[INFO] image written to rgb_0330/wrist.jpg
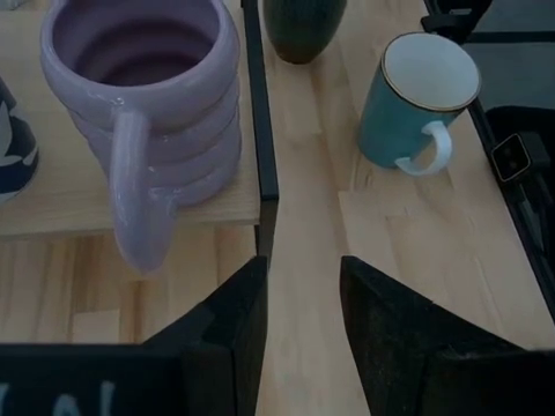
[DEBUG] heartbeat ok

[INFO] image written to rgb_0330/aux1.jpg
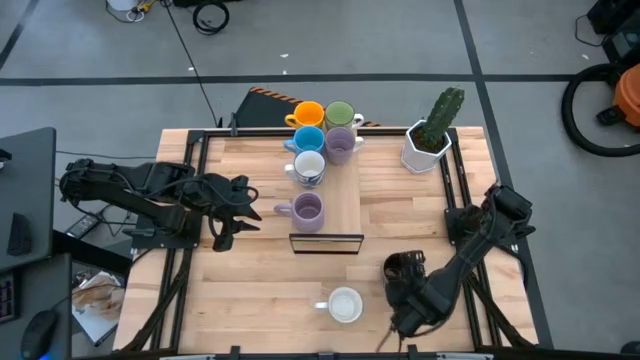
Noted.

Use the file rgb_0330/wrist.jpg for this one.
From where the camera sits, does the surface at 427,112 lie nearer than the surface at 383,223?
Yes

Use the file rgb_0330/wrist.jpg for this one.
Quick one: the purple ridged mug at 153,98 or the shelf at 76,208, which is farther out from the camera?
The shelf

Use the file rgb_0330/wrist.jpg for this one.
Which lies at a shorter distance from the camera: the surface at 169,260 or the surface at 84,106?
The surface at 84,106

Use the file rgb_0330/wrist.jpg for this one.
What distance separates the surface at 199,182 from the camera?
21.6 centimeters

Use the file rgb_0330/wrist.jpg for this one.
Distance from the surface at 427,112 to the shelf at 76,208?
29.7 centimeters

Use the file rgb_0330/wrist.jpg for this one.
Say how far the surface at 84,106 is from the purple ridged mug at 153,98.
2.9 centimeters

